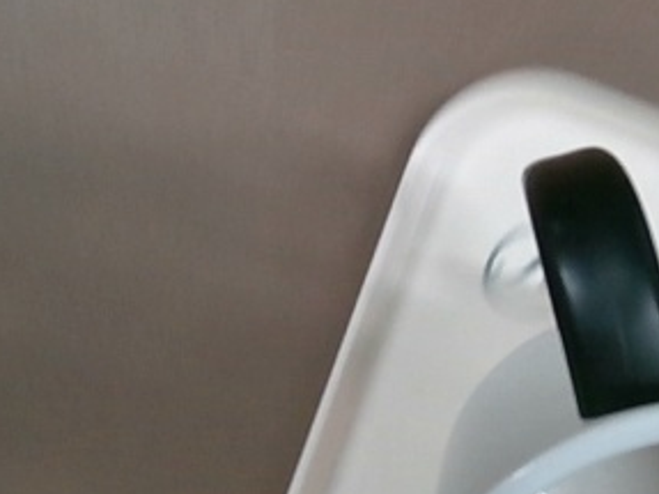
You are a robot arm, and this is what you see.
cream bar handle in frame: False
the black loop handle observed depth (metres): 0.11
